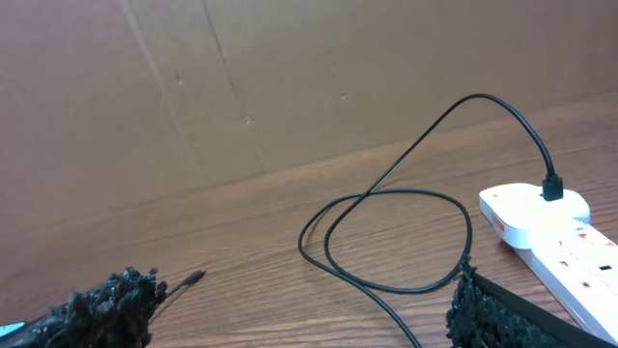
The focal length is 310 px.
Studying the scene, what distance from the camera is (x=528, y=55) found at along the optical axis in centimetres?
53.9

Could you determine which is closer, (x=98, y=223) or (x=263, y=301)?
(x=263, y=301)

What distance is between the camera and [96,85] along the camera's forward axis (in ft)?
1.99

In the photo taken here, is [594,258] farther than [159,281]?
No

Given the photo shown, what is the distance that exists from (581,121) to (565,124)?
2.3cm

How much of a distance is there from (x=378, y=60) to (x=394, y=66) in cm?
3.1

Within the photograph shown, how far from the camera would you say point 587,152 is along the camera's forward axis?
0.42m

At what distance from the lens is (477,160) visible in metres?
0.47

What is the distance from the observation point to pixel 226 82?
591 millimetres

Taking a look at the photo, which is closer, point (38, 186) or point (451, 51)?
point (451, 51)

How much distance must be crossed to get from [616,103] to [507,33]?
8.23 inches

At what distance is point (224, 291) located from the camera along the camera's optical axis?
0.38 metres

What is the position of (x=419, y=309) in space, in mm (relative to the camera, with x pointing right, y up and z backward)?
(103, -125, -284)

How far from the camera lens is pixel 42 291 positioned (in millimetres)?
496

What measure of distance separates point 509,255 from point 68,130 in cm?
79.9

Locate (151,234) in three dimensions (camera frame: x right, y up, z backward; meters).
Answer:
(-0.279, -0.111, -0.562)

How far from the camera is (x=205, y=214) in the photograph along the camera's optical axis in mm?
576

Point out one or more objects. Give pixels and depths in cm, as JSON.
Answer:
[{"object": "cardboard wall", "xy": [242, 77], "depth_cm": 58.5}, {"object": "strip", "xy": [584, 275], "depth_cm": 24.1}]
